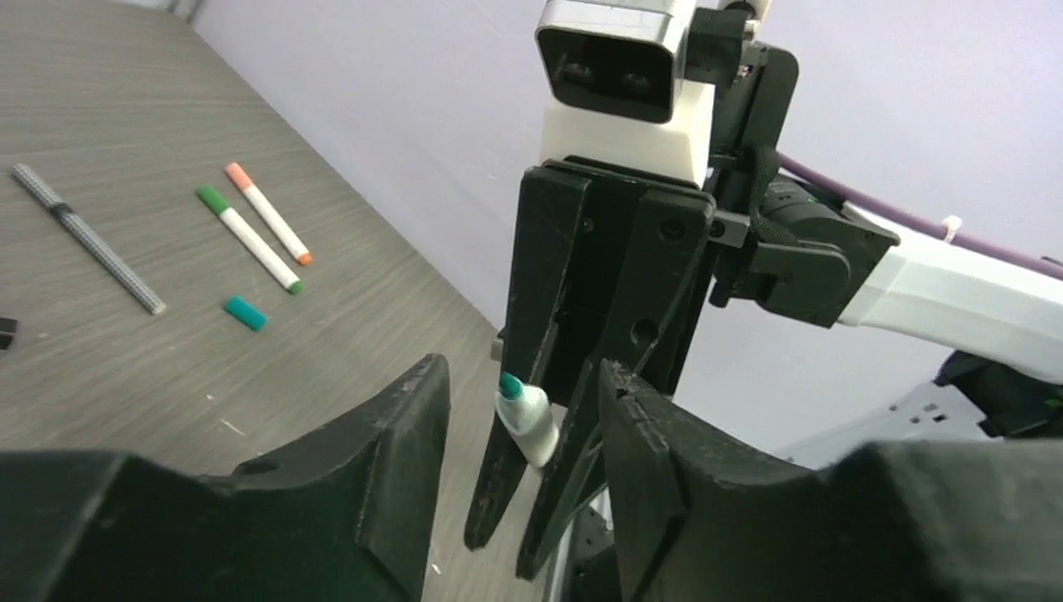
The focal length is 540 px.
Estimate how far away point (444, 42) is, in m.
0.633
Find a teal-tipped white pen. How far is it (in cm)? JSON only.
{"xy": [522, 401], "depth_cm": 16.1}
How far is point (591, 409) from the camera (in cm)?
16.5
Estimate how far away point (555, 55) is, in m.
0.159
